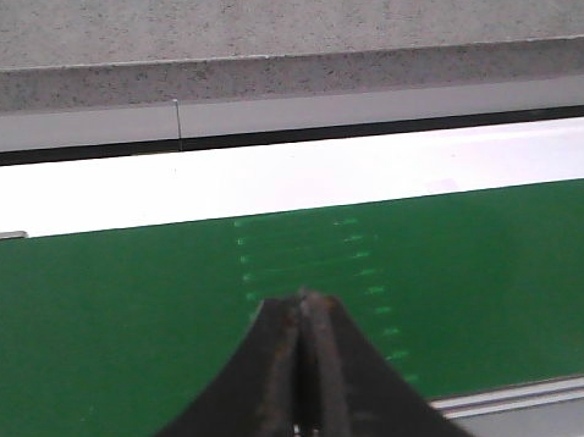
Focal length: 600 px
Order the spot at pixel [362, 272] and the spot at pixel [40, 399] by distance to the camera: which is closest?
The spot at pixel [40, 399]

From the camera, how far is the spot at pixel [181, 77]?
Around 0.504 m

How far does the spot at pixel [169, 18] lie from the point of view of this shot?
Around 0.549 m

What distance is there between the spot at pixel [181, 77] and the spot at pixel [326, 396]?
Around 0.454 m

